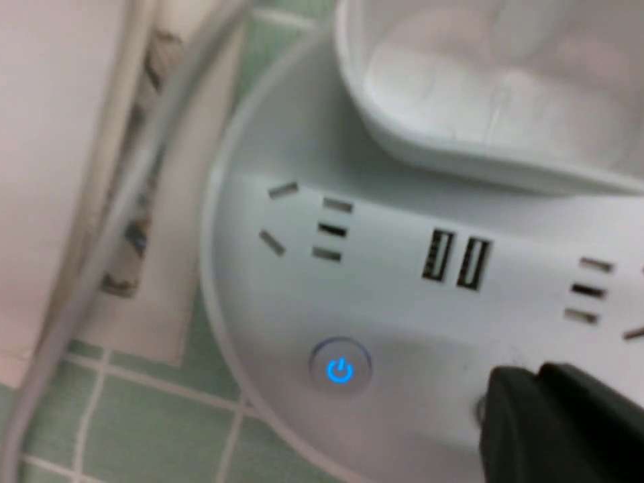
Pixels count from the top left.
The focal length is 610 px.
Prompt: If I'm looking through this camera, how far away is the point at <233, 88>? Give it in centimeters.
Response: Around 17.7 cm.

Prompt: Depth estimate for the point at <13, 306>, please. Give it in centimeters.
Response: Roughly 15.8 cm.

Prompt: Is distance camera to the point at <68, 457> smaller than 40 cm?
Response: yes

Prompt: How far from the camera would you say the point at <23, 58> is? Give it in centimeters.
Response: Looks like 15.2 cm.

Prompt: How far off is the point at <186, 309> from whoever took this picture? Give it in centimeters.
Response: That's 18.7 cm.

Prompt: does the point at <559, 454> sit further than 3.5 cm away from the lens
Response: yes

